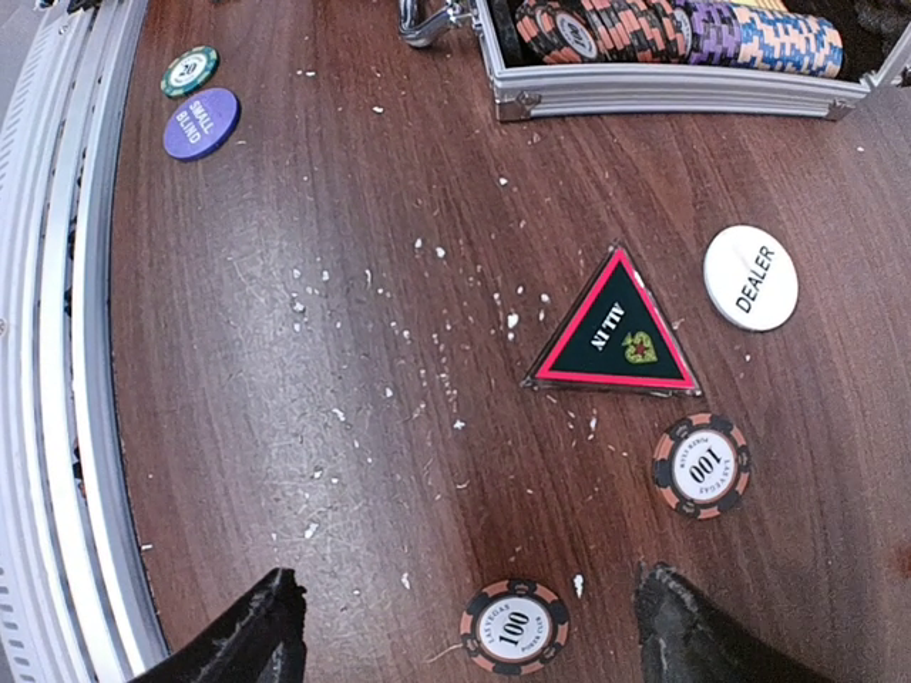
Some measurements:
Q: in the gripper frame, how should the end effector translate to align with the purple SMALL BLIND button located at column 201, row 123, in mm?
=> left: 141 mm, up: 106 mm
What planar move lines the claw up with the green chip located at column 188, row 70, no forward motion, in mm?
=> left: 166 mm, up: 143 mm
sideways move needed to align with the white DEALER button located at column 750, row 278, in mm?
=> right: 120 mm
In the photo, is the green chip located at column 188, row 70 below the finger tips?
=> no
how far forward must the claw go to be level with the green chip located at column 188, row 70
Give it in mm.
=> 208 mm
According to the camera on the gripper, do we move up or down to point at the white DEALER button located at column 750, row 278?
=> up
